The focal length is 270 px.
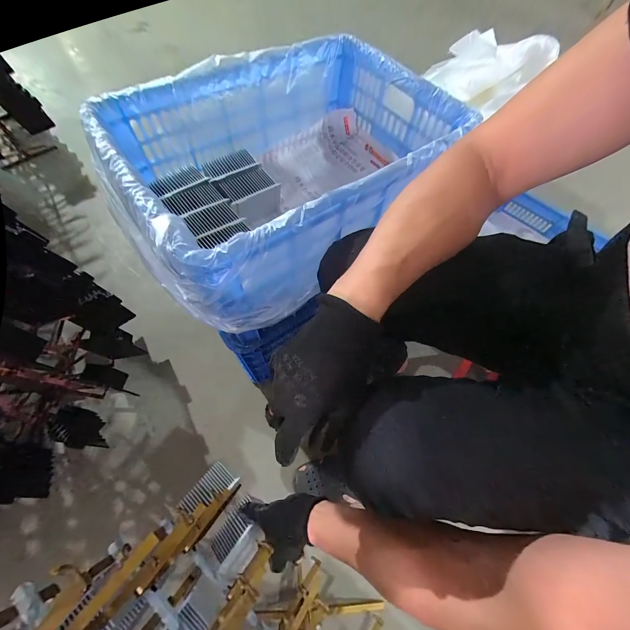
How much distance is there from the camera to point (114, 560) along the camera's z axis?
34.6 cm

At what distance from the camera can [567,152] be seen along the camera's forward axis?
0.781 feet

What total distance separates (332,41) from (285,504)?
0.806 meters

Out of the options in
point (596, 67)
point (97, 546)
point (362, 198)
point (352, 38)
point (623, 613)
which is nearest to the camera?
point (623, 613)

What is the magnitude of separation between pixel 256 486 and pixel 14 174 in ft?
4.419

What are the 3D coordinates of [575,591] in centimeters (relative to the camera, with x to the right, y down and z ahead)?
(16.8, 17.7, 17.5)

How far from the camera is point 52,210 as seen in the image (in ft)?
3.166

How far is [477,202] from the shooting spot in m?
0.274

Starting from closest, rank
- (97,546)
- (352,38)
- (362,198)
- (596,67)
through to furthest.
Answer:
(596,67)
(362,198)
(352,38)
(97,546)

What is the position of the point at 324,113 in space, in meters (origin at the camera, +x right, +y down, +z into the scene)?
(0.021, -0.441, 0.596)

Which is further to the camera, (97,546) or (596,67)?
(97,546)

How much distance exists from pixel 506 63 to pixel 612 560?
1.163 metres

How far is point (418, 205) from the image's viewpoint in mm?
263

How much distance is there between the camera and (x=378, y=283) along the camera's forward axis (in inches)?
9.08

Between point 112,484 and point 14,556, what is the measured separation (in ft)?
0.648

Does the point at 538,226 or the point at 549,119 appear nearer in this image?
the point at 549,119

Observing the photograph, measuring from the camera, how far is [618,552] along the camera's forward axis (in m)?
0.180

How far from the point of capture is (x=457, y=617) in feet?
0.761

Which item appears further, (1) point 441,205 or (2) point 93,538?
(2) point 93,538

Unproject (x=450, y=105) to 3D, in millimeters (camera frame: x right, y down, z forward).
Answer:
(209, -322, 420)

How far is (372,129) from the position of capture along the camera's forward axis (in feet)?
1.828

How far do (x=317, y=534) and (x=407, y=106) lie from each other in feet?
2.244

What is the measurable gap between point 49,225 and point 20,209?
0.194 metres
